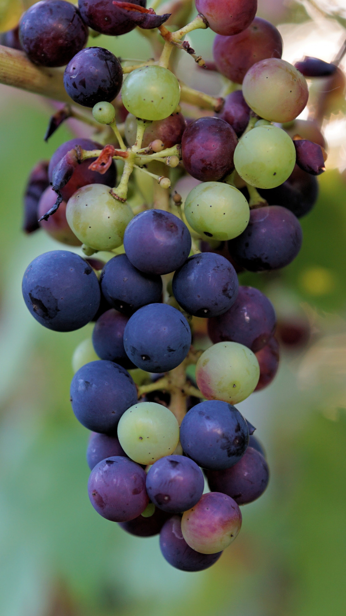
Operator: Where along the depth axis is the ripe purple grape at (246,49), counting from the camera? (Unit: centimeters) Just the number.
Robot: 14.5
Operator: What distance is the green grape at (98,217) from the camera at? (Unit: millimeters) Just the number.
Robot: 128
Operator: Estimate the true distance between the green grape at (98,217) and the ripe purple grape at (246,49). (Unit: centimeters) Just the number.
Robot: 5.5
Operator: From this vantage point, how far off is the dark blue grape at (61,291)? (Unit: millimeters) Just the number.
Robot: 122
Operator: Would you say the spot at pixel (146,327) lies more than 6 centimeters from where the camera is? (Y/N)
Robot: Y
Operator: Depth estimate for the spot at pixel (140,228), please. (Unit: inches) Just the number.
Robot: 4.8
